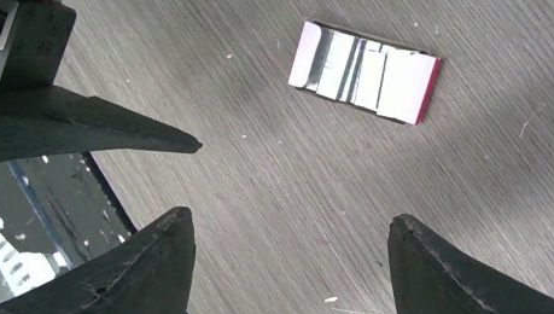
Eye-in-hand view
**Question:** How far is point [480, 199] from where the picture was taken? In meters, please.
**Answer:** Point [480, 199] sits about 0.269 m away.

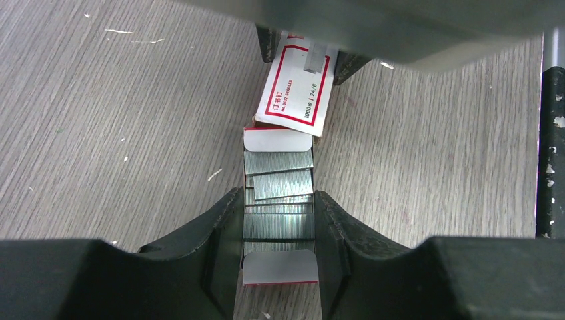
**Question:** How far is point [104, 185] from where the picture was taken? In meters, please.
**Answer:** Point [104, 185] sits about 0.155 m away.

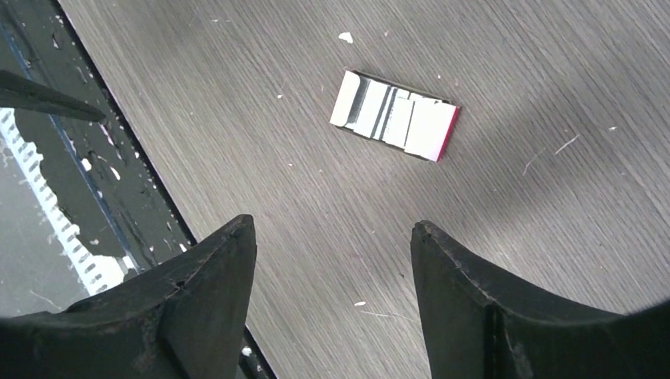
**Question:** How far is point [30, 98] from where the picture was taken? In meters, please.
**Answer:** Point [30, 98] sits about 0.215 m away.

